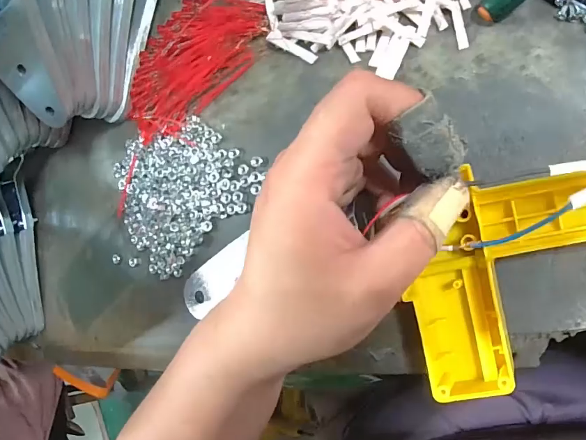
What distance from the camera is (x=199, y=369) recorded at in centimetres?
19.2

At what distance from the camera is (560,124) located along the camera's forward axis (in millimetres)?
197

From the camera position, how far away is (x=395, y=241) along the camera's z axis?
5.76 inches

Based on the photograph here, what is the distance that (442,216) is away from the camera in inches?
5.83

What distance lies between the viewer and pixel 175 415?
204mm

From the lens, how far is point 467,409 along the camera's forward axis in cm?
24.5

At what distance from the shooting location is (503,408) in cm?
22.9

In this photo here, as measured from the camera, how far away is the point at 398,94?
13.3cm
